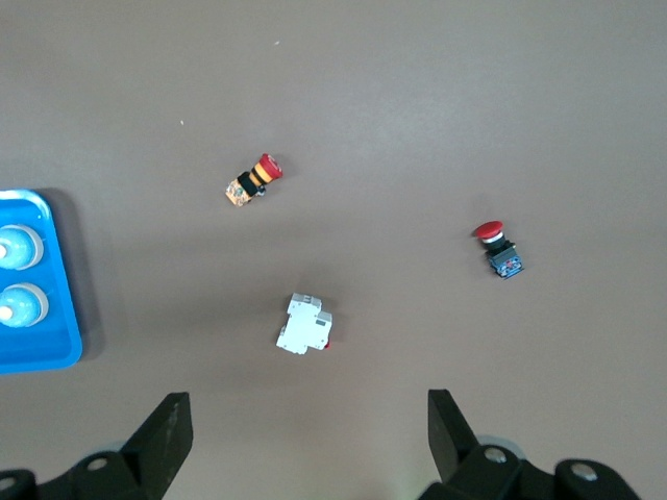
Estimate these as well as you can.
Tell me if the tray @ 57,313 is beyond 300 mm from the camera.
yes
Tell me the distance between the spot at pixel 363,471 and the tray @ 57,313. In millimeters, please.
542 mm
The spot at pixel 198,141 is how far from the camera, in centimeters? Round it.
55 cm
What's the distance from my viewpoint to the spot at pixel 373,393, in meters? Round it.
0.63 m
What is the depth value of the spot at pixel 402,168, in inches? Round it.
22 in
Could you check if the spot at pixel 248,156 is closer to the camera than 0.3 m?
no
